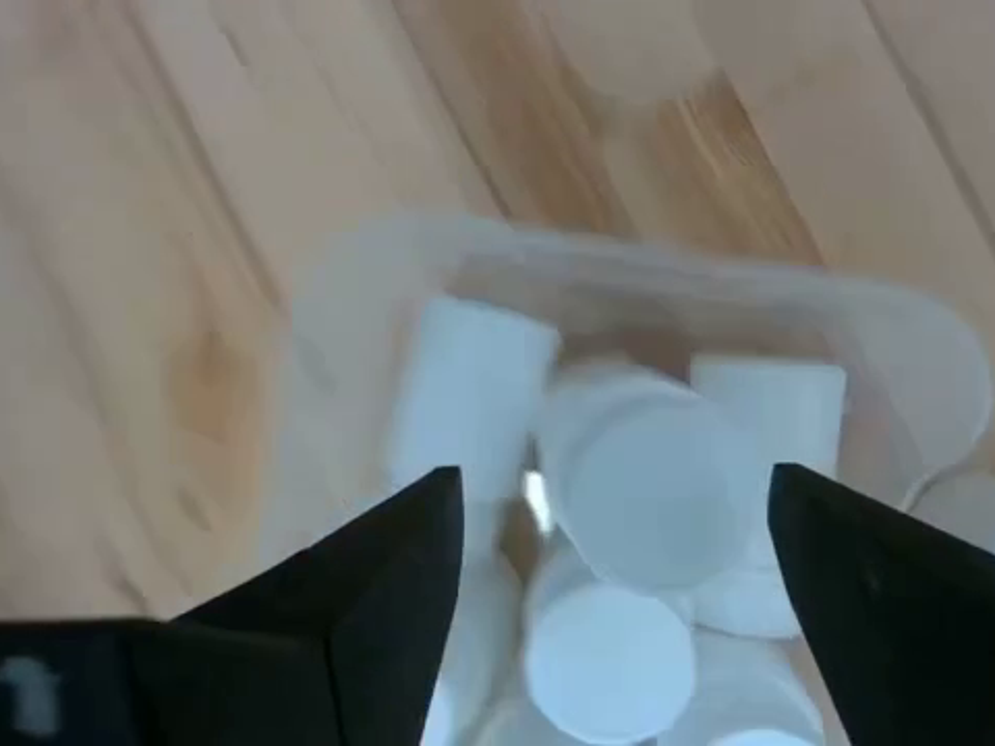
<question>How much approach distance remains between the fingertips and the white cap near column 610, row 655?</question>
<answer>0.6 inches</answer>
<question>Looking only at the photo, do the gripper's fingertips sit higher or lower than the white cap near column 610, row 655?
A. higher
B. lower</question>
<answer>A. higher</answer>
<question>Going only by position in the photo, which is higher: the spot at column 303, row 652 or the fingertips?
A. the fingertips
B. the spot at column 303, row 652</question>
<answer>A. the fingertips</answer>
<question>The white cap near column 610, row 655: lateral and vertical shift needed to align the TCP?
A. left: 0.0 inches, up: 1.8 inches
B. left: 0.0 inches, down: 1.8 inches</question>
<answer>B. left: 0.0 inches, down: 1.8 inches</answer>
